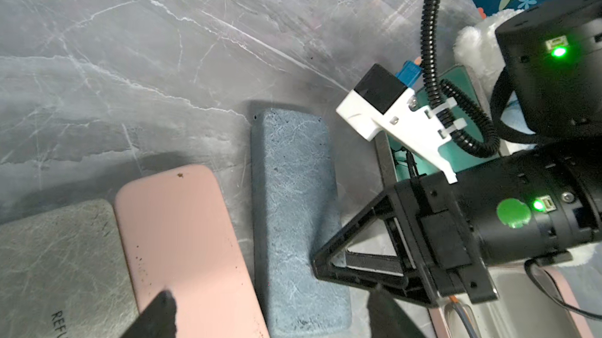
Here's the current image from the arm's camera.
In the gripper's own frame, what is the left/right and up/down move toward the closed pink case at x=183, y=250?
Left by 6.3 cm, down by 6.2 cm.
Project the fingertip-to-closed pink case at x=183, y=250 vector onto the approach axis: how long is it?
7.7 cm.
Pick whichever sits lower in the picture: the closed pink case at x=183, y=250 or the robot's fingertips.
The robot's fingertips.
